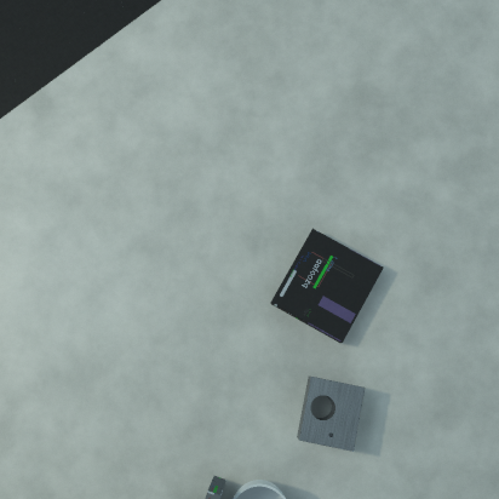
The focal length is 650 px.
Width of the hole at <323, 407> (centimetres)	2.8 cm
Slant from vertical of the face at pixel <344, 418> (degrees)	90°
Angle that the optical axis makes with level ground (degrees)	79°
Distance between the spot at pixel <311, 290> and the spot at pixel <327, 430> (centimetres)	16.2 cm
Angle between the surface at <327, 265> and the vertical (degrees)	90°
